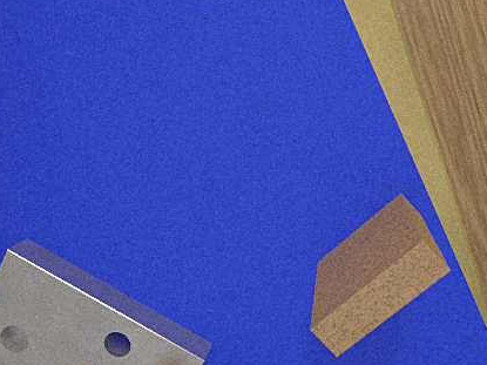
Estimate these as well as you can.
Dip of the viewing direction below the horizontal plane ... 73°
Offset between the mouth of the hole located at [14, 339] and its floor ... 0.3 in
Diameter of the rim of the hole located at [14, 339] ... 0.8 in
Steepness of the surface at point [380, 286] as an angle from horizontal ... 1°
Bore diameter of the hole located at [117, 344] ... 0.7 in
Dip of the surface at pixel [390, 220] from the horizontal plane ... 90°
